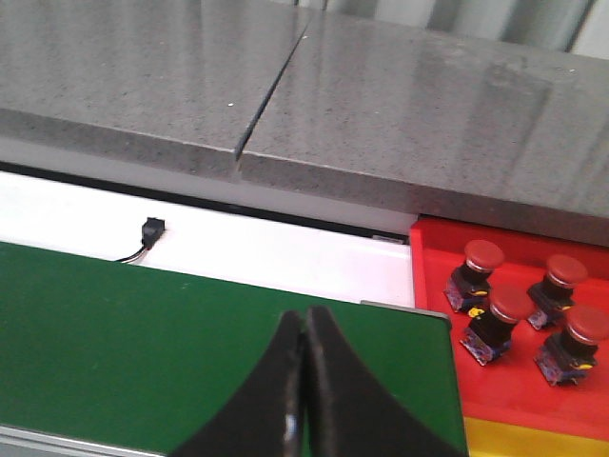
How much more distant from the viewpoint is the spot at pixel (89, 26) than the spot at pixel (199, 224)? Measure in centimetres.
about 21.2 cm
Is the spot at pixel (337, 389) at less than 5 cm from the camera?
no
Is the spot at pixel (131, 177) nearer to the camera than the spot at pixel (495, 83), or the other way round?
the spot at pixel (131, 177)
